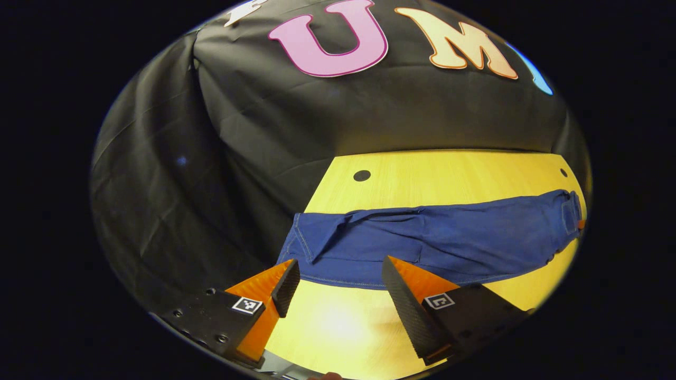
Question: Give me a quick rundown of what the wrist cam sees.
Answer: A dark blue garment, likely folded trousers, is laid out across a light wooden table. Two black and orange gripper fingers with square markers reach in from the bottom. Behind it all is a black cloth with big colorful letters on it, including a U and an M.

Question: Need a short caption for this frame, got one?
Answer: A robot gripper over a blue garment on a wooden table, with a black cloth backdrop.

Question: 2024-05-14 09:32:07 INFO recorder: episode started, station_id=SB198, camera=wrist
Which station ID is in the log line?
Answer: The station ID is SB198.

Question: depth of the point @ (301, 240)
Reply in plain English.
Answer: The z-distance from the camera to the point @ (301, 240) is 32.3 centimetres.

Question: How distant is the point at (365, 157) from the table @ (449, 174)? Reply in plain English.
Answer: The segment joining the table @ (449, 174) and the point at (365, 157) has a length of 25.8 centimetres.

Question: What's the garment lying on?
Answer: It's on a light, yellowish wooden tabletop.

